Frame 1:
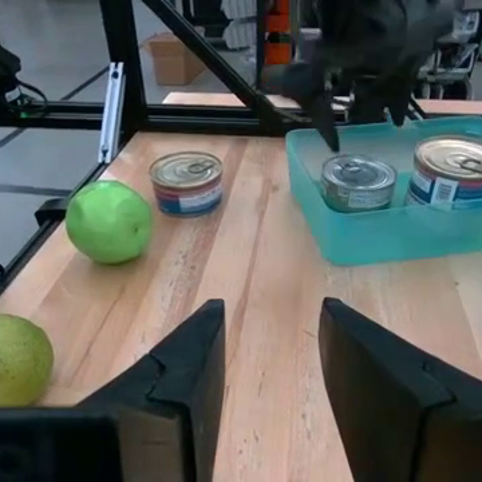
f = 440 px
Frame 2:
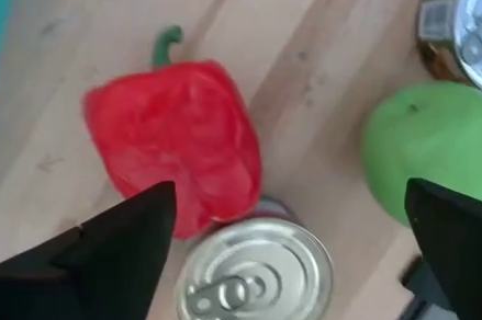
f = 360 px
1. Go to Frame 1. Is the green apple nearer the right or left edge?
left
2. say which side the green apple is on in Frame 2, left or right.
right
